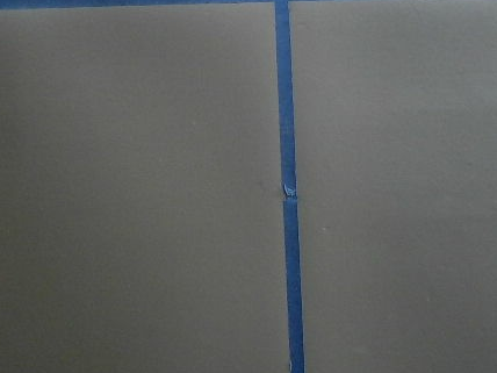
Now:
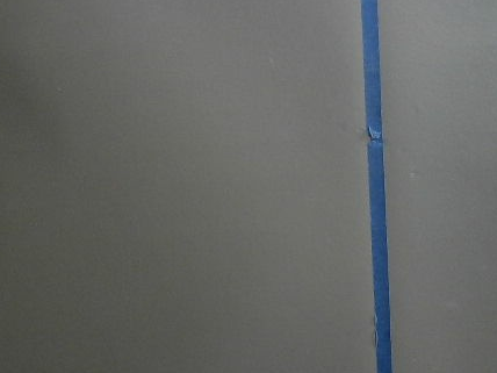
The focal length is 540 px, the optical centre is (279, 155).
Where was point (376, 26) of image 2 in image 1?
[291, 92]
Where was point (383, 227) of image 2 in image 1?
[298, 278]
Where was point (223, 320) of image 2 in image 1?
[145, 368]
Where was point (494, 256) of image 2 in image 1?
[400, 305]
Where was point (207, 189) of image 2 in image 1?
[131, 243]
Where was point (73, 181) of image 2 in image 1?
[1, 235]
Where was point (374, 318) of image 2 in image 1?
[289, 365]
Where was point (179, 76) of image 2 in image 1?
[106, 136]
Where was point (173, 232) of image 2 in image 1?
[98, 284]
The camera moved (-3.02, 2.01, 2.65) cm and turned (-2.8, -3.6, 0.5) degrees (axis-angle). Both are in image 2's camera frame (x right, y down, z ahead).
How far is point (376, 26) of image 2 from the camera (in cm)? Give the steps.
Match in image 1: (291, 92)
Lens distortion: small
Without the rotation = (291, 92) rotated by (2.8, 3.6, -0.5) degrees = (325, 65)
Shift in x = 325 - 376 = -51 px
Pixels from centre = 325 - 279 = 46 px
Depth = (focal length * move right - pixels from centre * move ahead) / shift = (540 * (-3.02) - 46 * 2.65) / (-51) = (-1630.8 - 121.9) / (-51) = -1752.7 / (-51) = 34.4 cm
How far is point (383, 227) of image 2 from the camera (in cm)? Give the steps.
Match in image 1: (298, 278)
Lens distortion: small
Without the rotation = (298, 278) rotated by (2.8, 3.6, -0.5) degrees = (333, 251)
Shift in x = 333 - 383 = -50 px
Pixels from centre = 333 - 279 = 54 px
Depth = (focal length * move right - pixels from centre * move ahead) / shift = (540 * (-3.02) - 54 * 2.65) / (-50) = (-1630.8 - 143.1) / (-50) = -1773.9 / (-50) = 35.5 cm
